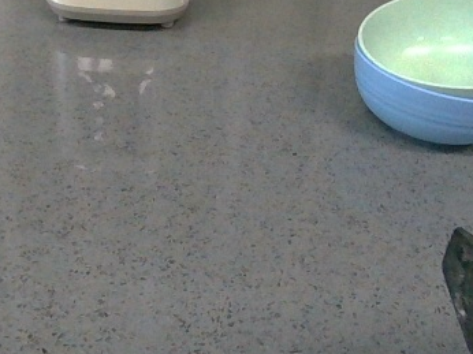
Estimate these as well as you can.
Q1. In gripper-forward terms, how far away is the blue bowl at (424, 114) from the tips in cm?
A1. 25.0 centimetres

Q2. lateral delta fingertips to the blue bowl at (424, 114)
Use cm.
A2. right: 17.2 centimetres

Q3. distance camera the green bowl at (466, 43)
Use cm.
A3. 43.8 centimetres

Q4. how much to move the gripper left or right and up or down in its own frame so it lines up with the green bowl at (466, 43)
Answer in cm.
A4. right: 23.9 centimetres / down: 8.7 centimetres

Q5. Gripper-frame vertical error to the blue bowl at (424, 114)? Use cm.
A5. down: 10.5 centimetres

